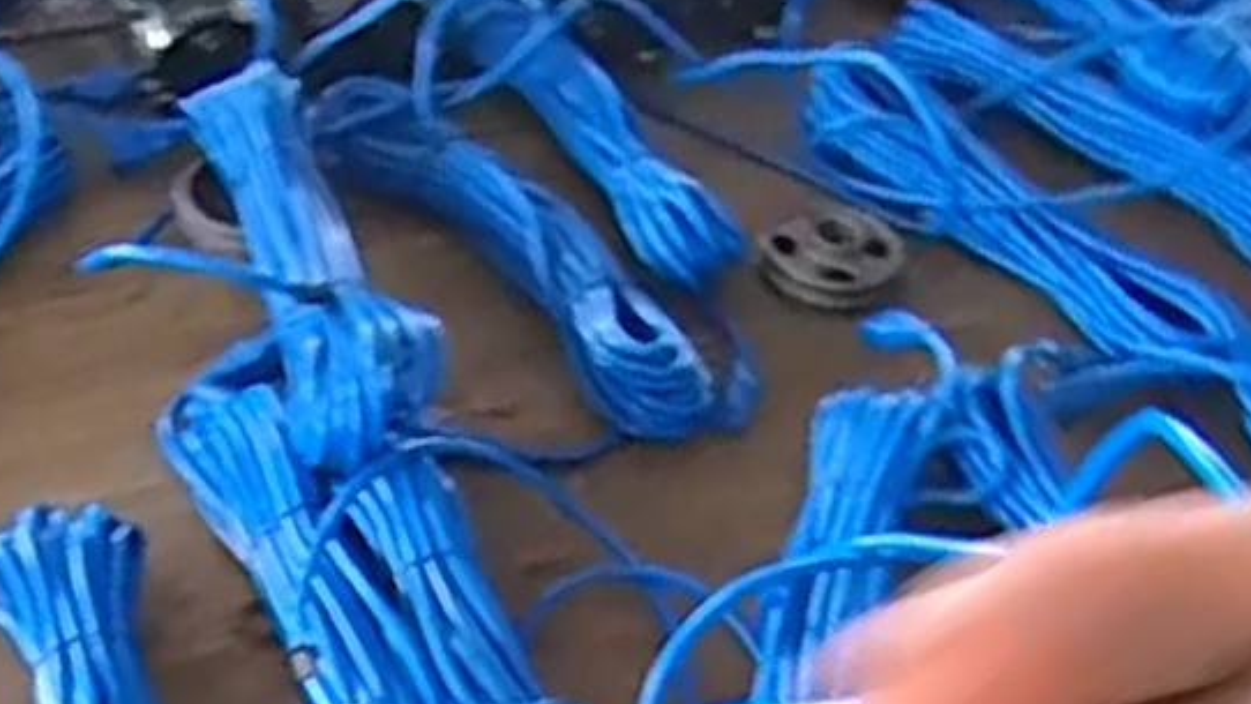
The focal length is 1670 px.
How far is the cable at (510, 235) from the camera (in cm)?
100.5
